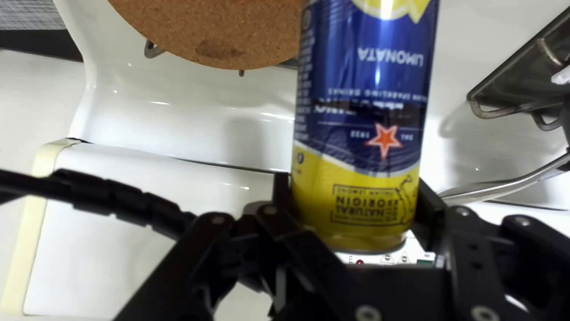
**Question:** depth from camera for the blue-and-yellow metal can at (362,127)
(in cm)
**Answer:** 12.3 cm.

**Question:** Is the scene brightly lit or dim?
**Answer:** The scene is brightly lit, with shiny reflections on the white surfaces.

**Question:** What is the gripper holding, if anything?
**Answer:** It is holding a blue and yellow drink can that appears upside down in the view.

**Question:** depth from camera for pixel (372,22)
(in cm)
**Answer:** 11.8 cm.

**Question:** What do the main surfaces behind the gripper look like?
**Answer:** They are glossy, white and smooth.

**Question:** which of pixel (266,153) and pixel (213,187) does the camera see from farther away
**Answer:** Pixel (266,153).

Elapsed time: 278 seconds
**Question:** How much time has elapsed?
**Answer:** The elapsed time is 278 seconds.

